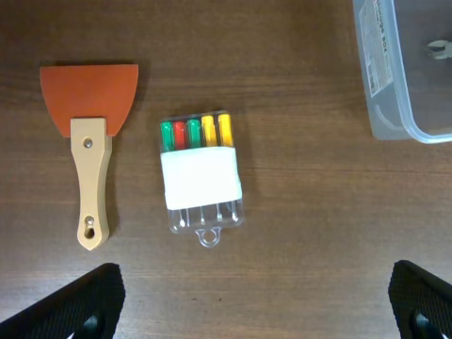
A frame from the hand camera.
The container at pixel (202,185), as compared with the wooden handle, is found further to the right in the image.
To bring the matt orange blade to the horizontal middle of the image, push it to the right.
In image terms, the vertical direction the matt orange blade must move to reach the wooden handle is down.
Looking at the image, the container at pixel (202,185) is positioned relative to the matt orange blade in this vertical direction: down.
